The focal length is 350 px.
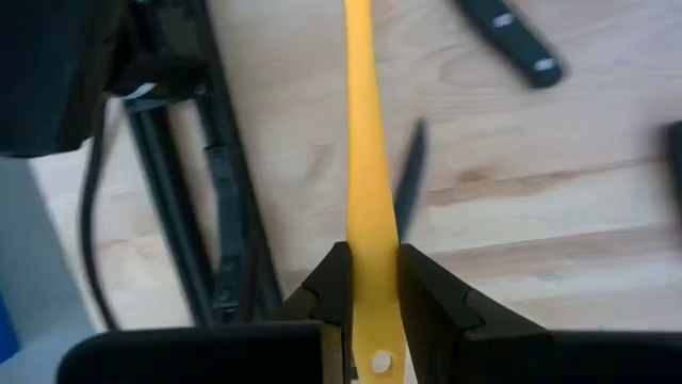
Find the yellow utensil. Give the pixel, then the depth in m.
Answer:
[371,203], 0.106 m

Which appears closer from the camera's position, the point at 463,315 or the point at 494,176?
the point at 463,315

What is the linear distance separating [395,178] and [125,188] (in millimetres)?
220

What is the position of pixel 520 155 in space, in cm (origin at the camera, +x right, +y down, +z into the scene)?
(11.9, -2.7, 23.0)

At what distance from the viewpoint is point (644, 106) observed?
210 millimetres

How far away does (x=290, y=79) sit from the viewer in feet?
0.801

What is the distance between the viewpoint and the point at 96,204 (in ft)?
0.966

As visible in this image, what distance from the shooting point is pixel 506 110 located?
0.225 metres

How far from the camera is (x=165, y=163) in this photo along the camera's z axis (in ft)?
0.842

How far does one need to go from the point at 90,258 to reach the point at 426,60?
33.9 cm

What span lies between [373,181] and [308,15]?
0.172 m

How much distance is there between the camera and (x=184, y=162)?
0.268 metres

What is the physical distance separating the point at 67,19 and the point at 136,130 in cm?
16.7

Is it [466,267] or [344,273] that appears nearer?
[344,273]

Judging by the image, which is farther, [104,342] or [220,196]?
[220,196]

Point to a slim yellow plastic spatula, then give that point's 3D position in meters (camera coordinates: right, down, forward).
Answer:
[367,182], at (0.007, -0.004, 0.108)

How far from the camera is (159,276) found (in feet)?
0.972

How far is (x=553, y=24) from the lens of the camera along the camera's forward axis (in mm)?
208

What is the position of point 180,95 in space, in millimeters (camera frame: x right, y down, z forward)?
(-100, -62, 211)
